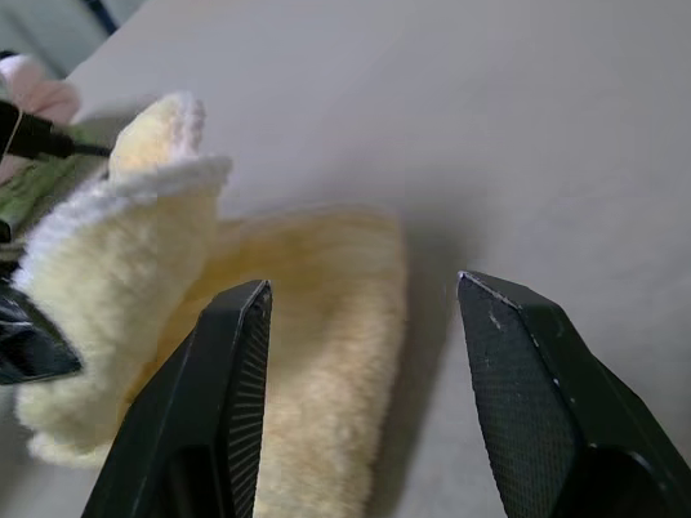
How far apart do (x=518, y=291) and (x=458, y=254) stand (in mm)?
115

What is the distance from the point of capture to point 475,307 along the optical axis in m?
0.098

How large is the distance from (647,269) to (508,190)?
63 mm

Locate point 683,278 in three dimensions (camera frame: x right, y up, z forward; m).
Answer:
(0.104, -0.006, 0.162)

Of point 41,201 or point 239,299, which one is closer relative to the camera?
point 239,299

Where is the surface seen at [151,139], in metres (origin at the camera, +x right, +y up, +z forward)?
(-0.057, 0.035, 0.148)

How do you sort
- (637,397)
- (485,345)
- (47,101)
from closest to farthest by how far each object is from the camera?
(637,397), (485,345), (47,101)

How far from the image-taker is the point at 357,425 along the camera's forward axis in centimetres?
16.3

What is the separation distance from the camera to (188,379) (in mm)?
66

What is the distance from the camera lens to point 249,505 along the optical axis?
73mm

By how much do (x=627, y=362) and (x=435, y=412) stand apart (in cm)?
5.8

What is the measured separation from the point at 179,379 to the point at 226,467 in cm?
1.3

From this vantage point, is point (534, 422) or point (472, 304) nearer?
point (534, 422)

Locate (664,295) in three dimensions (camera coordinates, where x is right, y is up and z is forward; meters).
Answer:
(0.098, -0.011, 0.161)

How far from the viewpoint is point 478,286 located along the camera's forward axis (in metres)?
0.095

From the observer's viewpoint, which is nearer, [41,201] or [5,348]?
[5,348]

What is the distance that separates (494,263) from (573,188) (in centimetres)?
4.5

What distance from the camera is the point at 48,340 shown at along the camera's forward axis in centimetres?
12.0

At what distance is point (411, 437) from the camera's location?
0.537ft

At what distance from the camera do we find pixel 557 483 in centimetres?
6.4

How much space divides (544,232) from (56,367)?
6.54 inches

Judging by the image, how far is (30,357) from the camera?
0.402 ft

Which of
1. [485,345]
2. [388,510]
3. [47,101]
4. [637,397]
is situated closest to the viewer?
[637,397]
